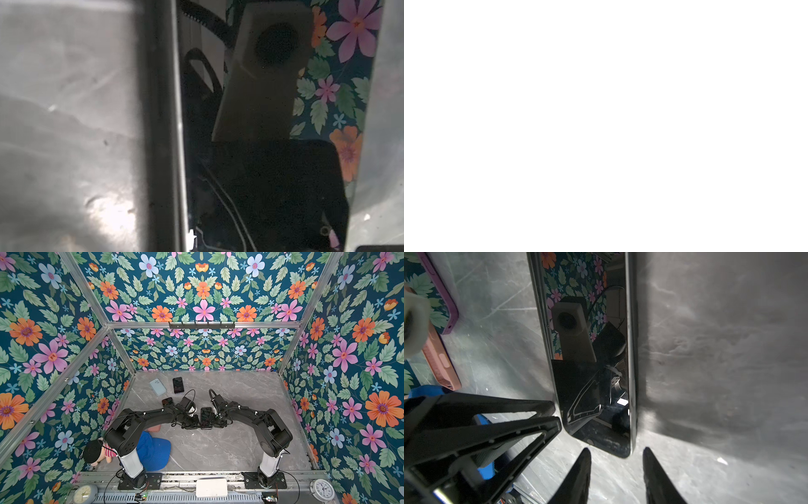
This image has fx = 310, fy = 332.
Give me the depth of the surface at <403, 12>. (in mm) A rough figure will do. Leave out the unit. 144
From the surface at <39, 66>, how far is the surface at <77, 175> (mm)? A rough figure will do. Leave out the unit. 24
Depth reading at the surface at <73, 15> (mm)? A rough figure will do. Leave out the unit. 63
